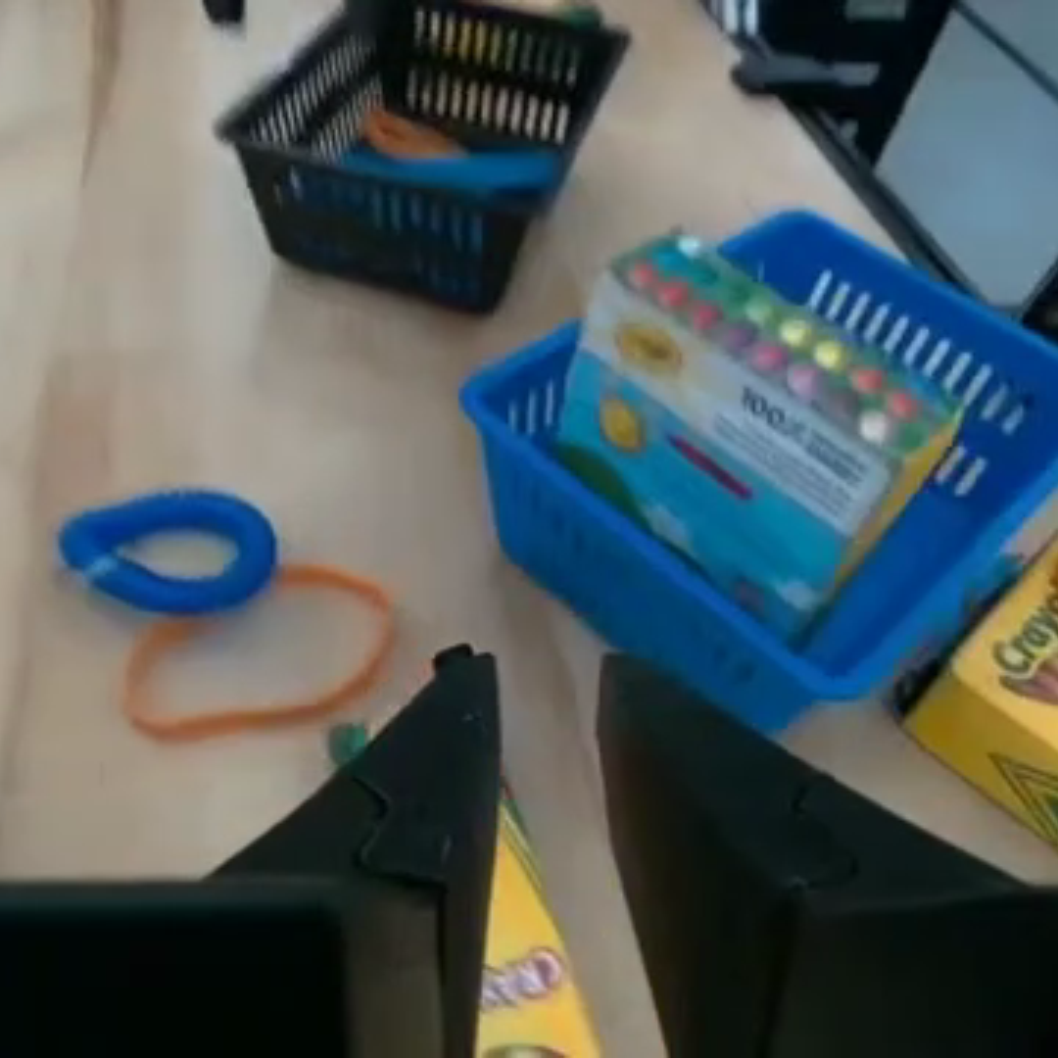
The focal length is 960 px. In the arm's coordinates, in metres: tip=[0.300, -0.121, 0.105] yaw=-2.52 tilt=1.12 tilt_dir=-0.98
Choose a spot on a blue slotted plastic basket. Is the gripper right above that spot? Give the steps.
Blue slotted plastic basket: pixel (1041, 398)
Spot straight below the gripper: (479, 1030)
Gap right in the picture ≈ 0.158 m
Gap up in the picture ≈ 0.155 m
Picture right, in the arm's axes = (cos(yaw), sin(yaw)) = (cos(-2.52), sin(-2.52)) = (-0.813, -0.582)
Picture up, in the arm's axes = (-sin(yaw), cos(yaw)) = (0.582, -0.813)
Move = gap right × picture right + gap up × picture up = 0.158 × (-0.813, -0.582) + 0.155 × (0.582, -0.813) = (-0.038, -0.218) m
Target = tip + move = (0.300, -0.121) + (-0.038, -0.218) = (0.262, -0.339) m
Distance to move = √((-0.038)² + (-0.218)²) = 0.221 m
Lined up (within 0.02 m)? 0.221 ≥ 0.02, so no
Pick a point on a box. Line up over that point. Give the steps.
Box: pixel (747, 430)
Spot straight below the gripper: (479, 1030)
Gap right in the picture ≈ 0.046 m
Gap up in the picture ≈ 0.083 m
Picture right, in the arm's axes = (cos(yaw), sin(yaw)) = (cos(-2.52), sin(-2.52)) = (-0.813, -0.582)
Picture up, in the arm's axes = (-sin(yaw), cos(yaw)) = (0.582, -0.813)
Move = gap right × picture right + gap up × picture up = 0.046 × (-0.813, -0.582) + 0.083 × (0.582, -0.813) = (0.011, -0.094) m
Target = tip + move = (0.300, -0.121) + (0.011, -0.094) = (0.311, -0.215) m
Distance to move = √(0.011² + (-0.094)²) = 0.095 m
Lined up to begin with (within 0.02 m)? 0.095 ≥ 0.02, so no
